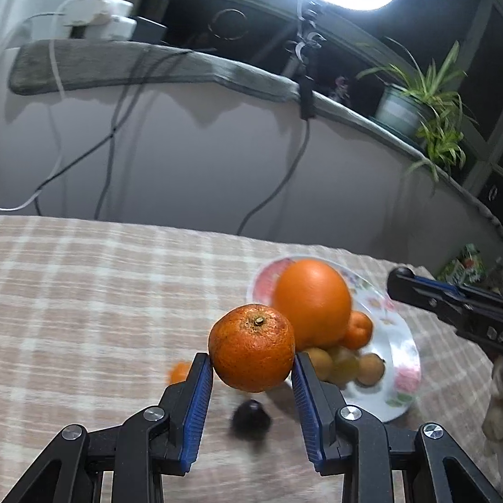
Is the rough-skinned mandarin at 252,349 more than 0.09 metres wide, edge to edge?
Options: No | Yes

No

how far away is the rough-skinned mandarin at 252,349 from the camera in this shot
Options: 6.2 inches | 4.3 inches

4.3 inches

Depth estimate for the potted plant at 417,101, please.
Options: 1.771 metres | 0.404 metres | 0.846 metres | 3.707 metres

0.404 metres

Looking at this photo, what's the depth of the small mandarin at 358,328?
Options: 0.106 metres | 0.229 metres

0.229 metres

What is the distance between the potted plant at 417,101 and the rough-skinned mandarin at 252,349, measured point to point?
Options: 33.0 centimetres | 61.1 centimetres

61.1 centimetres

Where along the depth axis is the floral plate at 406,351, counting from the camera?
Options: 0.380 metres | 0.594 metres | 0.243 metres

0.243 metres

